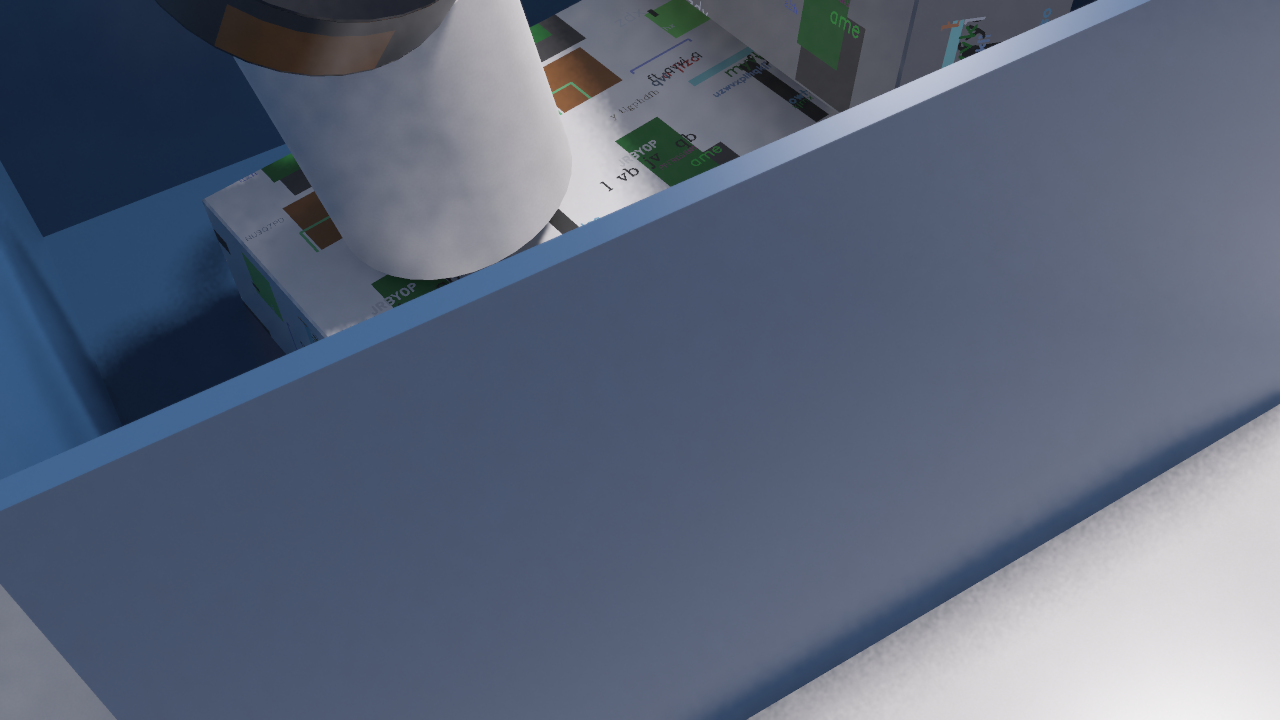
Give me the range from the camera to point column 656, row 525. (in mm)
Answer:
Around 259 mm.
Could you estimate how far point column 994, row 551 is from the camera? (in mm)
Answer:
Around 385 mm.
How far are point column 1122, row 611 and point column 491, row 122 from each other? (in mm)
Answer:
The distance is about 236 mm.
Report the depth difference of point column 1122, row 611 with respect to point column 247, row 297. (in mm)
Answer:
Something like -64 mm.
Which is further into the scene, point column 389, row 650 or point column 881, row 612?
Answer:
That would be point column 881, row 612.
